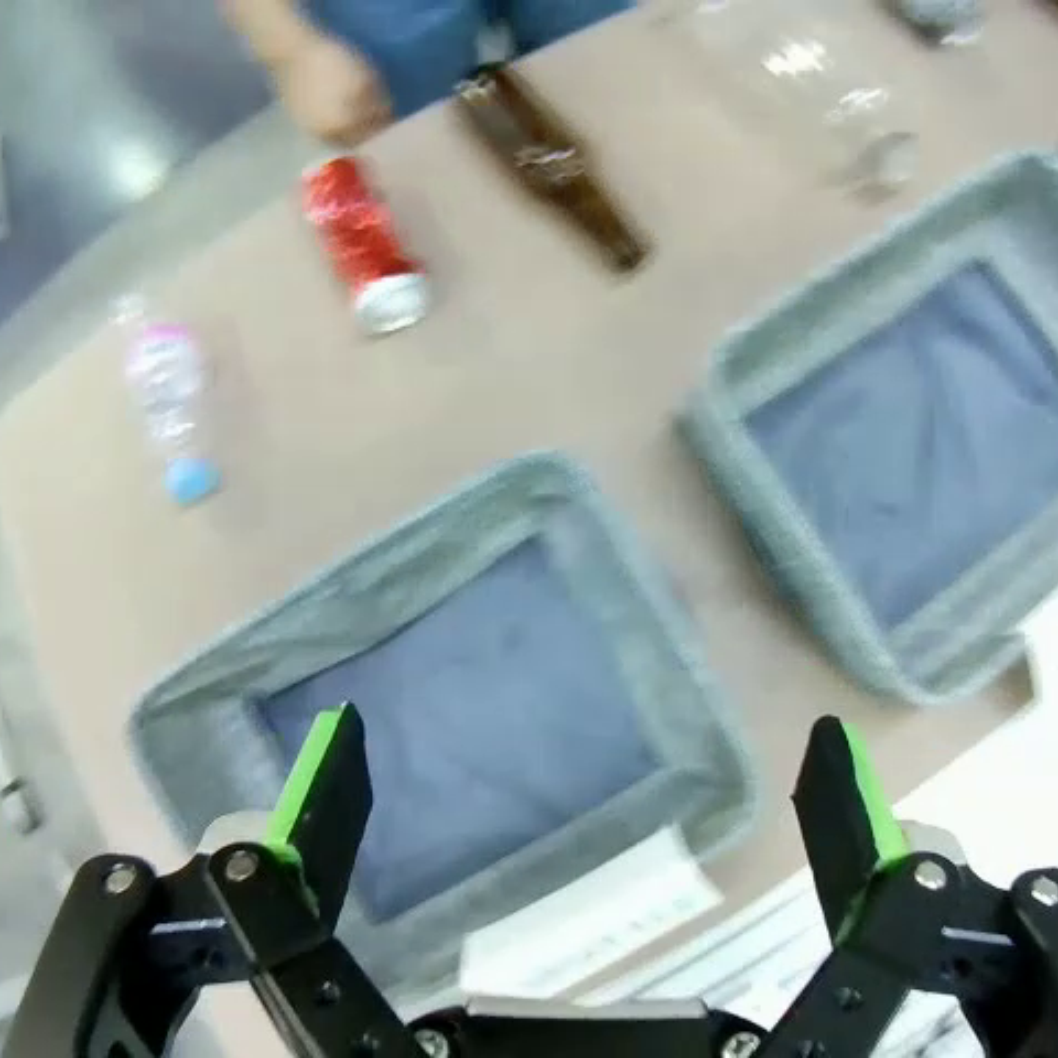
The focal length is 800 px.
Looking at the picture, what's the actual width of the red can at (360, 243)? 0.048 meters
